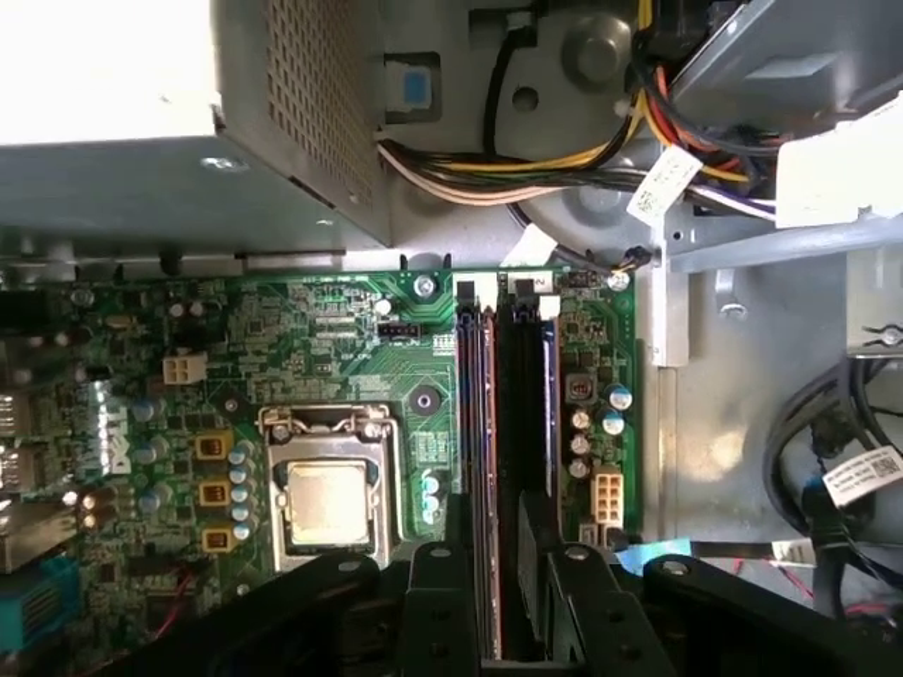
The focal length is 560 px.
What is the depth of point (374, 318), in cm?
21.1
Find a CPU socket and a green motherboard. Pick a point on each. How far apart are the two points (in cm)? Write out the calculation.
CPU socket: pixel (330, 452), depth ≈ 21.0 cm
Green motherboard: pixel (215, 402), depth ≈ 21.5 cm
Difference in the image plane ≈ 4.9 cm
Depth difference = 21.5 - 21.0 = 0.5 cm
Straight-line distance = sqrt(difference in the image plane^2 + depth difference^2) = sqrt(4.9^2 + 0.5^2) = 4.9 cm
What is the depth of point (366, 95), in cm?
17.0
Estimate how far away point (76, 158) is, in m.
0.08
